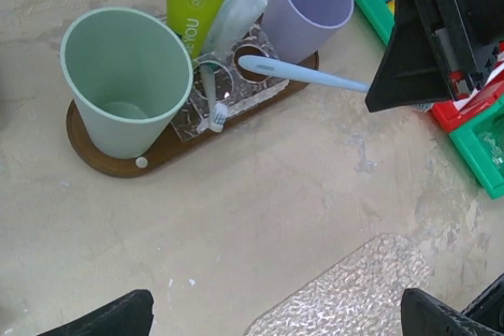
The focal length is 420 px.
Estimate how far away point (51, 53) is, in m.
0.42
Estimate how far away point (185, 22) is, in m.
0.34
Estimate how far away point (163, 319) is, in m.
0.42
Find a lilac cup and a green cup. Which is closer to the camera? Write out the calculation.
Lilac cup: pixel (311, 1), depth ≈ 44.5 cm
Green cup: pixel (127, 68), depth ≈ 35.7 cm
Depths: 35.7 < 44.5
Answer: green cup
